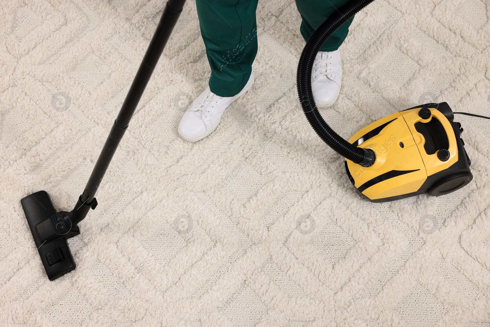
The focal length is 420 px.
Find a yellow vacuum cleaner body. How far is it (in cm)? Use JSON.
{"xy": [411, 154], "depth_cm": 113.7}
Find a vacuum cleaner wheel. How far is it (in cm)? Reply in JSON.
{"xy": [450, 184], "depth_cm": 121.6}
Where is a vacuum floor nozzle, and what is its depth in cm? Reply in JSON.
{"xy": [54, 246], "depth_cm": 120.0}
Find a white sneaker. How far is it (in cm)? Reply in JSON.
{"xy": [205, 113], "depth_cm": 133.2}
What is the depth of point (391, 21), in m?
1.496
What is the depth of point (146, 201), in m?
1.296
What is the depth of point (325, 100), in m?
1.367
